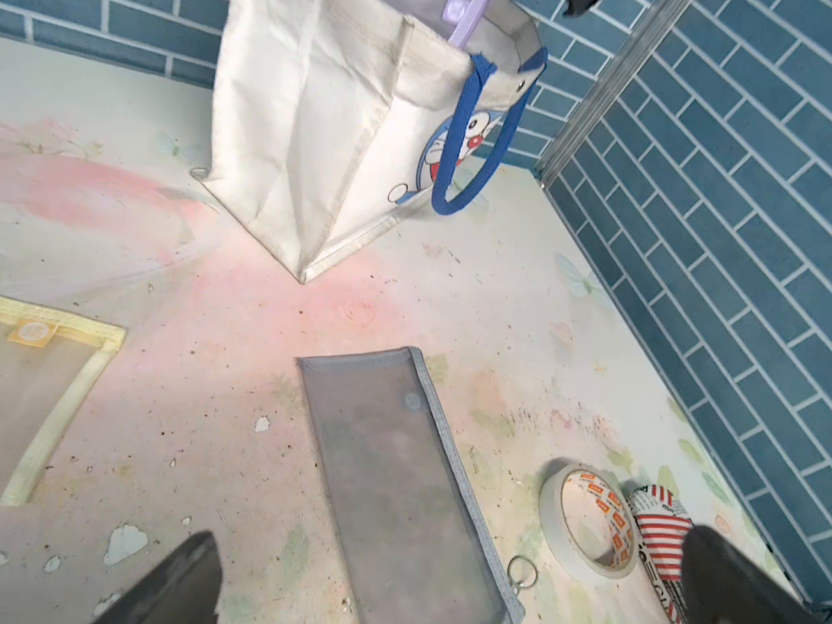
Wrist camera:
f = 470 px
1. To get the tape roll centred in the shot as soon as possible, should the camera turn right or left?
right
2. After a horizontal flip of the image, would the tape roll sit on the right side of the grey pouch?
no
